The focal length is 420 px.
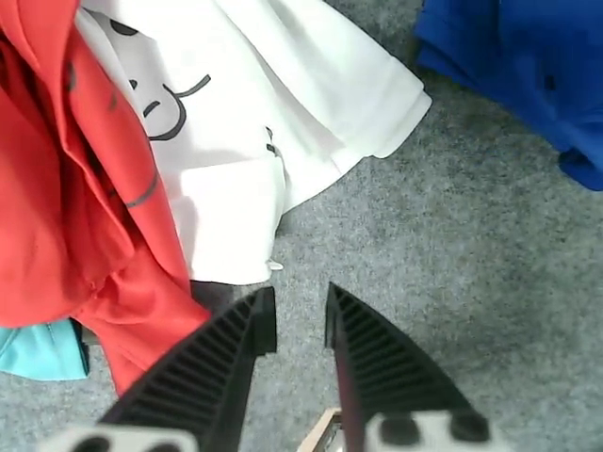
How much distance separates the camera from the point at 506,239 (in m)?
0.224

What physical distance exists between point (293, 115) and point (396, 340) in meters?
0.111

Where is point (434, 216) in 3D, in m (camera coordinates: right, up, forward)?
(0.070, 0.006, 0.222)

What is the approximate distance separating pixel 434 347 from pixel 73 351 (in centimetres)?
20.1

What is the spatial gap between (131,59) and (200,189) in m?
0.057

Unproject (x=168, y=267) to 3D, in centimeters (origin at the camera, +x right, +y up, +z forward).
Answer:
(-5.5, -1.7, 17.8)

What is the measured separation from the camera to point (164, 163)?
7.25 inches

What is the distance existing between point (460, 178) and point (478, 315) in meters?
0.078

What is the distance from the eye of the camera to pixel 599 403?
0.249 metres

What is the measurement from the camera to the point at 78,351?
23.6 cm

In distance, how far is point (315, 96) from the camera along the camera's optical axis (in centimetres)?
18.2

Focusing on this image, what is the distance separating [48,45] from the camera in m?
0.130

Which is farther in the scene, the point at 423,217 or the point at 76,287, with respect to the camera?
the point at 423,217

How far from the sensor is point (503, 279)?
230 mm

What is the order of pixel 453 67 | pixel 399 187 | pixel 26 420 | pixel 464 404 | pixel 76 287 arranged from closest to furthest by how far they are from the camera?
pixel 464 404 < pixel 76 287 < pixel 453 67 < pixel 399 187 < pixel 26 420

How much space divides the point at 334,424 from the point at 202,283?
0.386ft

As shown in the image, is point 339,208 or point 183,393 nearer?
point 183,393

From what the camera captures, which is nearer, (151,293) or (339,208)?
(151,293)

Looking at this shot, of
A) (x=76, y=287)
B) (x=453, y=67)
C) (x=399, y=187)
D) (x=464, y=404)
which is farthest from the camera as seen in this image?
(x=399, y=187)

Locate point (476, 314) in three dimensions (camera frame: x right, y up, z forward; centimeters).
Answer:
(9.7, -4.8, 23.6)

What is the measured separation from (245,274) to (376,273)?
3.15 inches

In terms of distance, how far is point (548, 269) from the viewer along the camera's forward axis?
228mm

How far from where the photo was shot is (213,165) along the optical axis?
0.177 m
